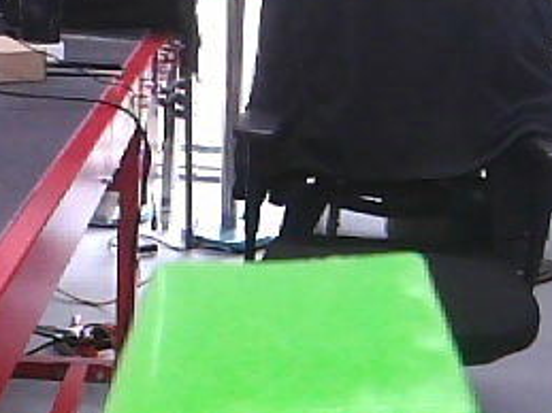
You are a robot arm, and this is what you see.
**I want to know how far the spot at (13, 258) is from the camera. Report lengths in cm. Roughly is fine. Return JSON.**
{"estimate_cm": 99}

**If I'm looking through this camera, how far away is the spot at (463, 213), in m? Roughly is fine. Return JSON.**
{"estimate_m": 2.08}

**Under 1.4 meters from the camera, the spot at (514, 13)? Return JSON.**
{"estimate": false}

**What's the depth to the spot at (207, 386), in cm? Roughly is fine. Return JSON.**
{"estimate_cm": 9}

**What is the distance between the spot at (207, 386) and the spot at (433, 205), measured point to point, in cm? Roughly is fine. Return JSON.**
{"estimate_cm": 201}

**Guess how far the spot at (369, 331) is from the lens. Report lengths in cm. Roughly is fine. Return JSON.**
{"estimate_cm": 10}

